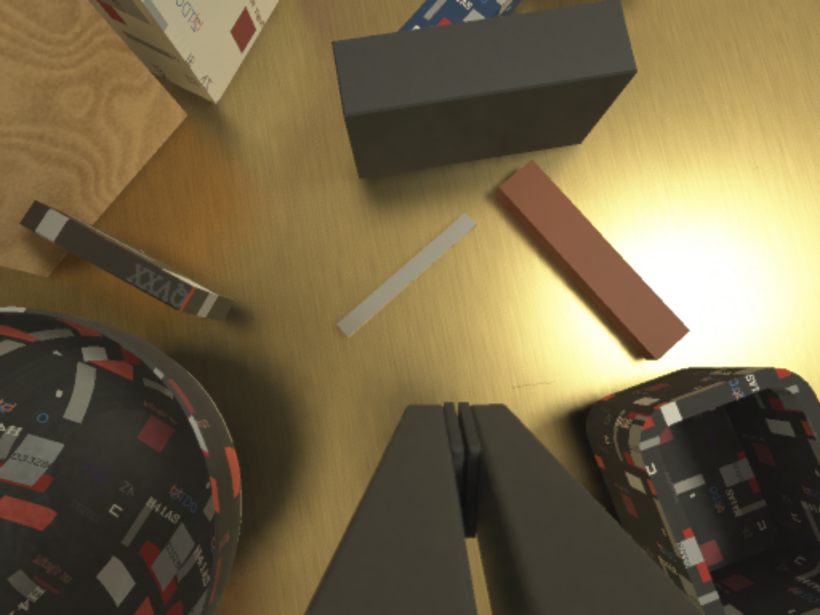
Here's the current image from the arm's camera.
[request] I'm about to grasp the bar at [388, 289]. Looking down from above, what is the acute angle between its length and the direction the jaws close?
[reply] ~41 deg.
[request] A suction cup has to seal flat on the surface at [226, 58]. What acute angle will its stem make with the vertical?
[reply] ~90 deg.
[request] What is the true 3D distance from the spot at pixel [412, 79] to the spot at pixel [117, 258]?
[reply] ~5.5 inches.
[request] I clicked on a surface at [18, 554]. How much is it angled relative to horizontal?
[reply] ~40 deg.
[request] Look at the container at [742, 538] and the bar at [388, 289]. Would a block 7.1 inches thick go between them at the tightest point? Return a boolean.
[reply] False
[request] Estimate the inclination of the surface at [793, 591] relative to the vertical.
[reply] ~0 deg.
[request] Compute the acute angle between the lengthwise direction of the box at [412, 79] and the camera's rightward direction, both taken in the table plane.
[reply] ~10 deg.
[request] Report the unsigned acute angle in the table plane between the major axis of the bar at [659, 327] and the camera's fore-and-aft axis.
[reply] ~44 deg.
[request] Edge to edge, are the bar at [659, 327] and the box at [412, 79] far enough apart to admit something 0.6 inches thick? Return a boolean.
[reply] False
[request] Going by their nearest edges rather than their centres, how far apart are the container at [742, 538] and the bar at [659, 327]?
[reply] ~0.4 inches.
